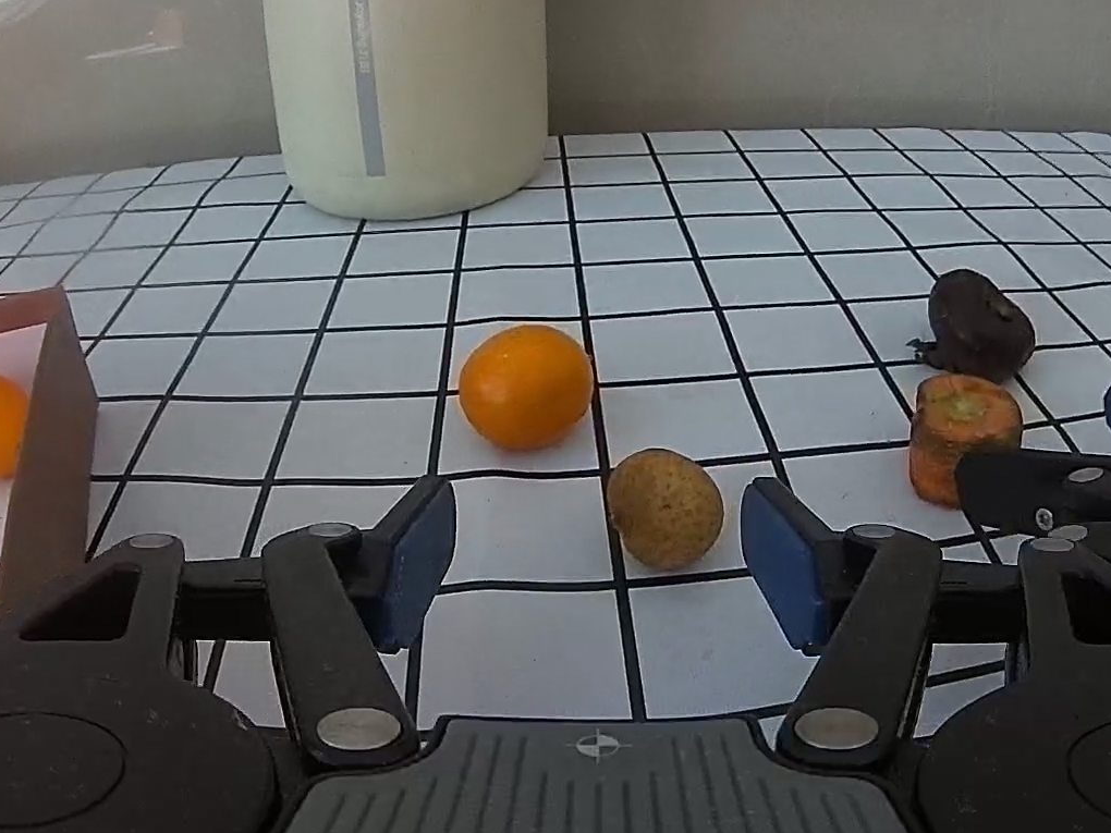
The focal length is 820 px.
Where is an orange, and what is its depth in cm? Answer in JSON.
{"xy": [529, 379], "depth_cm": 21.4}
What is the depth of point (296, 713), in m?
0.062
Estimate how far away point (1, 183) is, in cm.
47.1
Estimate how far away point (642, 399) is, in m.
0.249
